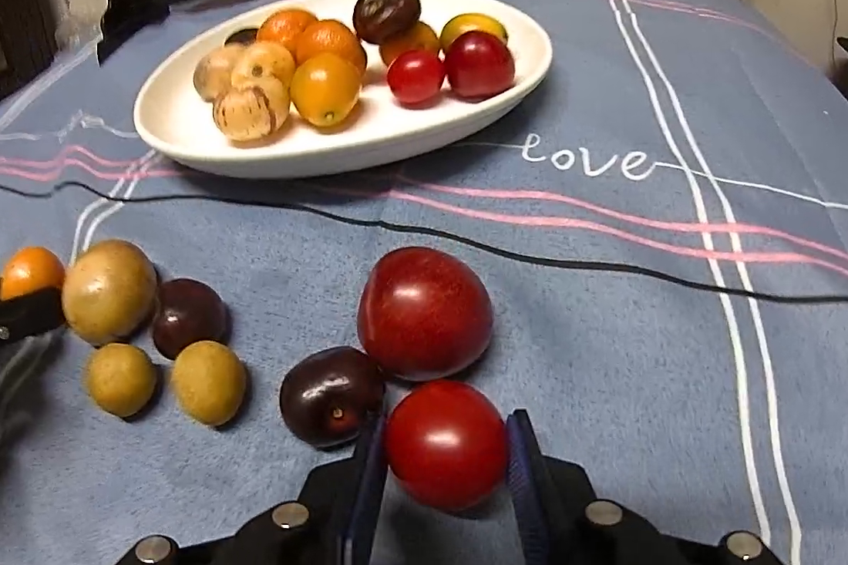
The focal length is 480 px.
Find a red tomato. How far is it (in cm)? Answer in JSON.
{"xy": [448, 454], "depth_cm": 10.6}
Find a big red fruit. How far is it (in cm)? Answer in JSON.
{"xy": [426, 311], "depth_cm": 12.9}
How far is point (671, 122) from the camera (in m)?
0.234
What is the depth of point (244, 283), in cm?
18.0
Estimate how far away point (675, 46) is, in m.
0.298
